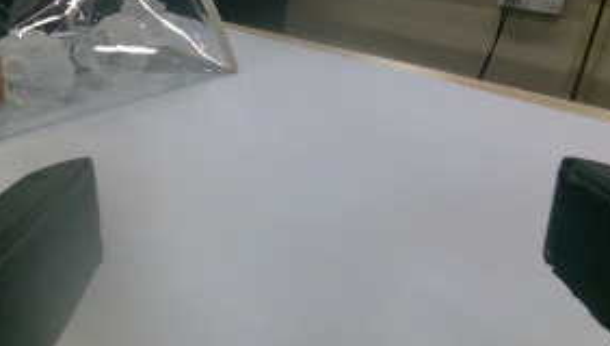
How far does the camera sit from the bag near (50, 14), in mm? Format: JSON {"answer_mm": 344}
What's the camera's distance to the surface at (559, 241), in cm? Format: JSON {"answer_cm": 8.8}
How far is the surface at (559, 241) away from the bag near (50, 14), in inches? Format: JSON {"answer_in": 14.8}
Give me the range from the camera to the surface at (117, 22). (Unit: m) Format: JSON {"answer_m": 0.388}
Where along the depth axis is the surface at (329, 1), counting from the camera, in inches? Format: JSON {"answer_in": 71.5}
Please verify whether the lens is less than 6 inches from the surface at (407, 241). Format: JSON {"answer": false}
